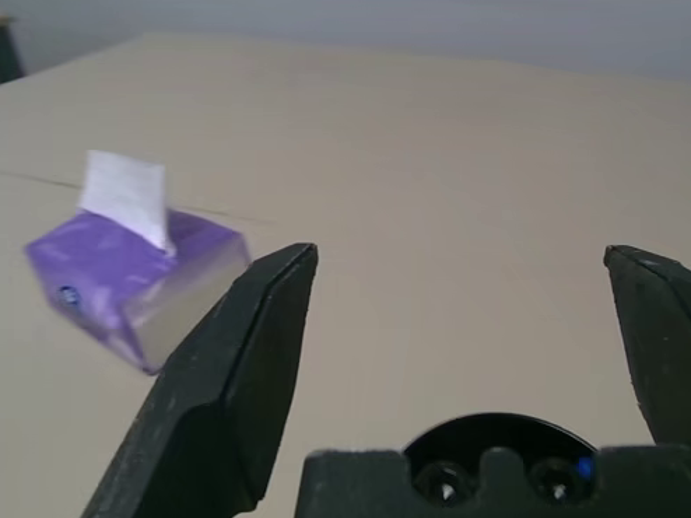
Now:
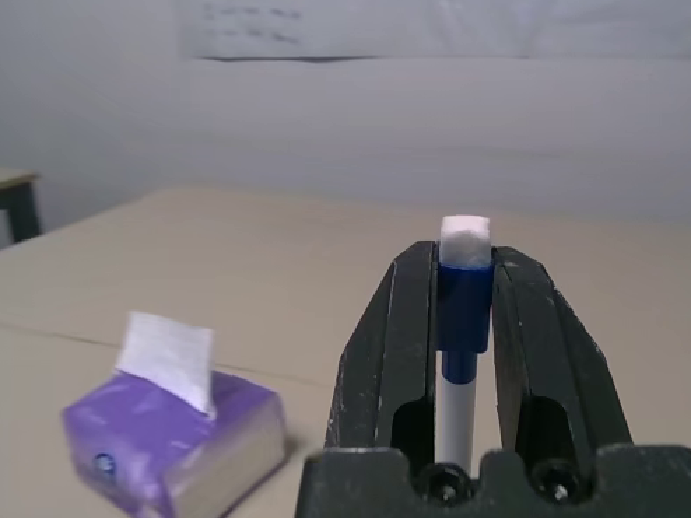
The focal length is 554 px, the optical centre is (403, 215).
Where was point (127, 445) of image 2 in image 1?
[90, 279]
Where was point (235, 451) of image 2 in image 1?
[198, 287]
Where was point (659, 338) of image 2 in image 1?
[642, 192]
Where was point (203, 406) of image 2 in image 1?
[161, 243]
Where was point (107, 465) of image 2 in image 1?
[70, 297]
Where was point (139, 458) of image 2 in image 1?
[100, 291]
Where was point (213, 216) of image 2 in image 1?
[194, 60]
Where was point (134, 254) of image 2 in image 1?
[111, 98]
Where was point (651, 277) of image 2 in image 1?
[644, 132]
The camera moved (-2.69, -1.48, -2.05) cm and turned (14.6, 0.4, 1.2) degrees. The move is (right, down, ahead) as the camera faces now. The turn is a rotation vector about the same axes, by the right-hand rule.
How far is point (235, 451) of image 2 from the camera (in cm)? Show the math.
Same point in image 1: (198, 287)
Lens distortion: small
With the camera's turn undone = (198, 287) rotated by (-14.6, -0.4, -1.2) degrees = (182, 444)
Parallax in x = 182 - 235 = -53 px
Pixels from centre = 182 - 403 = -221 px
Depth = (focal length * move right - pixels from centre * move ahead) / parallax = (554 * (-2.69) - (-221) * (-2.05)) / (-53) = (-1490.26 - 453.05) / (-53) = -1943.31 / (-53) = 36.7 cm
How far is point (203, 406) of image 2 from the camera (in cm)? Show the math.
Same point in image 1: (161, 243)
Lens distortion: small
With the camera's turn undone = (161, 243) rotated by (-14.6, -0.4, -1.2) degrees = (147, 395)
Parallax in x = 147 - 203 = -56 px
Pixels from centre = 147 - 403 = -256 px
Depth = (focal length * move right - pixels from centre * move ahead) / parallax = (554 * (-2.69) - (-256) * (-2.05)) / (-56) = (-1490.26 - 524.8) / (-56) = -2015.06 / (-56) = 36.0 cm
